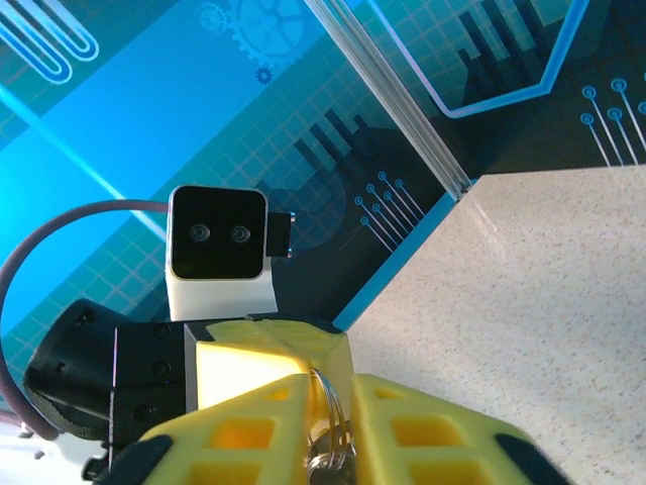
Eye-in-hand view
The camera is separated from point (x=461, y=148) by 796 millimeters.
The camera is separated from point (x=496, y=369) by 460 millimeters.
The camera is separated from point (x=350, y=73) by 771 millimeters.
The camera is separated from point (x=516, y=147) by 684 millimeters.
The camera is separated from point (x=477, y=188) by 782 millimeters.
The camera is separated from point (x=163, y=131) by 660 millimeters.
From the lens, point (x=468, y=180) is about 856 millimeters away.
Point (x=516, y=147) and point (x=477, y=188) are 118 millimeters apart.
